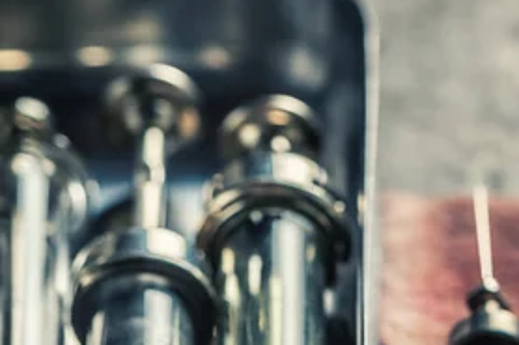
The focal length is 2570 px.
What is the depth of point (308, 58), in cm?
49.0
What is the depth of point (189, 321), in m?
0.409
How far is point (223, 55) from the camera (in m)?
0.494
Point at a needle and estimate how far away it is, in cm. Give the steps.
Location: (484, 237)
Edges: (478, 183), (491, 291)
Span in the image = √((491 − 478)² + (291 − 183)²) = 109 px
True span ≈ 2.0 cm
Distance from the camera = focal length × true span ÷ span in the image = 2570 × 2.0 ÷ 109 = 47.2 cm
